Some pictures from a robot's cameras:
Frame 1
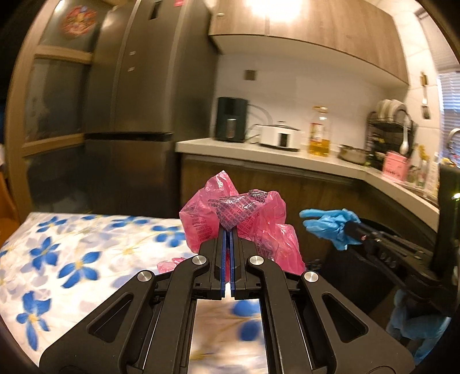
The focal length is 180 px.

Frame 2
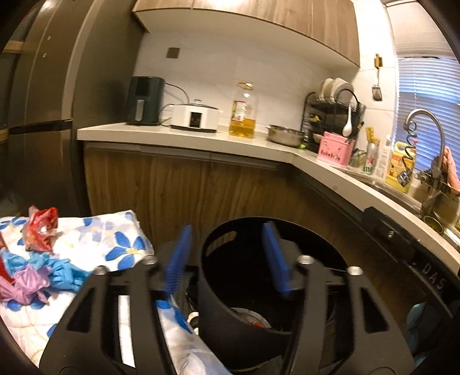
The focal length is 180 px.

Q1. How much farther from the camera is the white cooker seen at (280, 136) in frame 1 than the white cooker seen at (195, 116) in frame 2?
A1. 128 millimeters

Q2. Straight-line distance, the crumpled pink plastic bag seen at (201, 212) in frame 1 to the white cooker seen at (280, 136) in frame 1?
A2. About 944 millimeters

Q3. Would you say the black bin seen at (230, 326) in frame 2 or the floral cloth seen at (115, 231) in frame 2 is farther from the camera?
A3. The floral cloth

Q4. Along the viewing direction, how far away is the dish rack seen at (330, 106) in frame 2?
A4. About 904 millimeters

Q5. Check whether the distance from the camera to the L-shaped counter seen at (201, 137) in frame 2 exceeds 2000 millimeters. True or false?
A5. False

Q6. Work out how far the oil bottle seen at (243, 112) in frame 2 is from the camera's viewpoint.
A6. About 942 millimeters

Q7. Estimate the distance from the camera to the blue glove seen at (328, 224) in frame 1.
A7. About 188 millimeters

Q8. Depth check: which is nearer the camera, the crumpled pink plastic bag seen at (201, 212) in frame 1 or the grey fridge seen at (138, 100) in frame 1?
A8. The crumpled pink plastic bag

